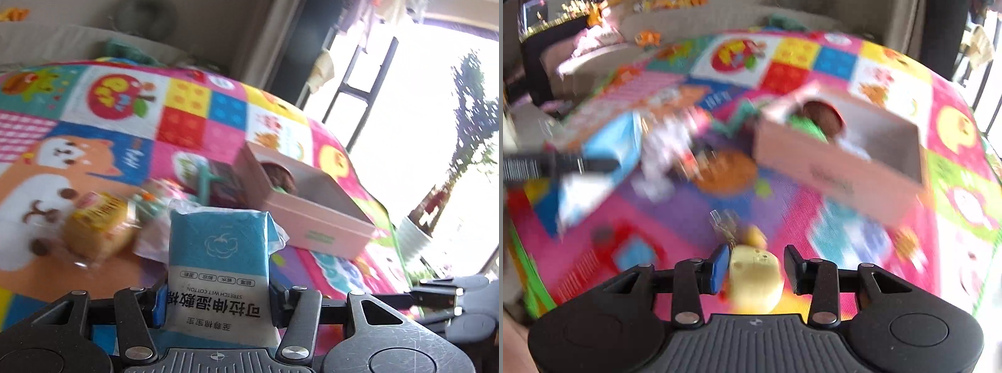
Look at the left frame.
> What width must the gripper clear to close on the blue-and-white wet-wipe pack located at 219,262 (centimetres)?
4.7
> The yellow snack packet located at 98,226 vs the blue-and-white wet-wipe pack located at 219,262, which is nearer the lens?
blue-and-white wet-wipe pack
> Which is farther away in this picture, the teal toy located at 203,184 or the play mat located at 21,198?
teal toy
> Report the depth value at the open pink box located at 307,222. Give it in centimetres.
32.4
> how far apart the yellow snack packet located at 98,226 and the open pink box located at 307,222
Give it in centimetres.
24.5
